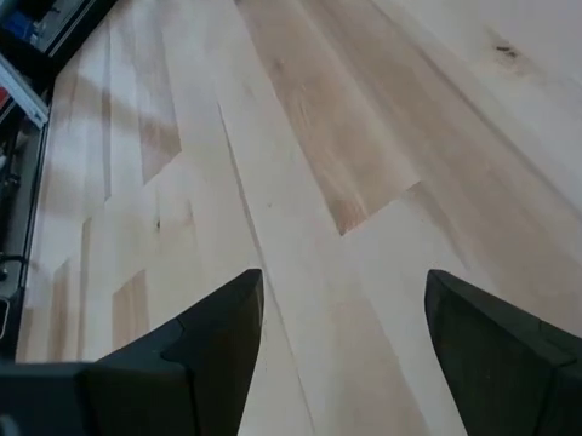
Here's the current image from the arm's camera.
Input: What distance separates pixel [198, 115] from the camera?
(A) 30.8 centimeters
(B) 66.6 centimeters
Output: (A) 30.8 centimeters
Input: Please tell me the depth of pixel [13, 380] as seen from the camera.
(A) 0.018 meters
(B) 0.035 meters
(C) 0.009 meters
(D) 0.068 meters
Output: (B) 0.035 meters
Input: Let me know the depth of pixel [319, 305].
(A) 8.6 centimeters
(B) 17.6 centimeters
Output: (B) 17.6 centimeters
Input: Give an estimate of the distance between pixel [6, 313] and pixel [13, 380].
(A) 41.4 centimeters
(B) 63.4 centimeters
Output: (A) 41.4 centimeters
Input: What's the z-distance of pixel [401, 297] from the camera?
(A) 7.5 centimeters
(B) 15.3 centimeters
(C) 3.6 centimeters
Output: (B) 15.3 centimeters
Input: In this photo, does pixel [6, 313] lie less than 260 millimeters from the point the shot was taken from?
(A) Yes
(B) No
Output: (B) No
